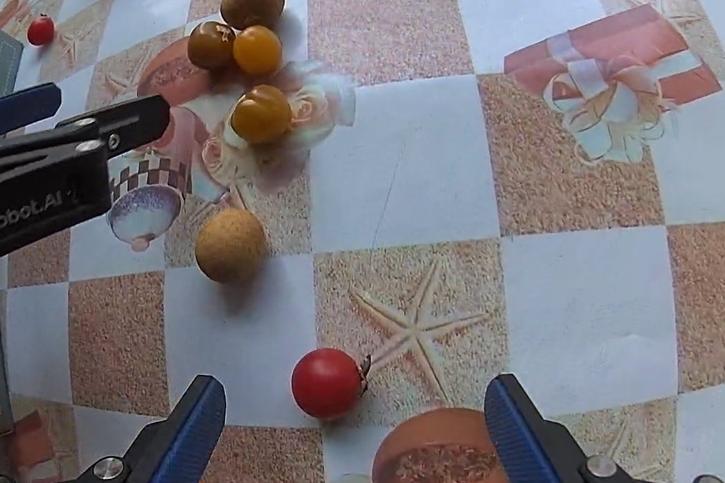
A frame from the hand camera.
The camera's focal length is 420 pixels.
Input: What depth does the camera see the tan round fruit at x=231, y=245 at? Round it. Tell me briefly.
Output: Close to 13 centimetres.
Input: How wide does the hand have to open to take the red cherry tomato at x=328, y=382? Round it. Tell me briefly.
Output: Around 2 centimetres, I'd say.
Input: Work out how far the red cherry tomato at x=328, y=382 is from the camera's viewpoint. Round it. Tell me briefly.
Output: Depth: 13 centimetres.
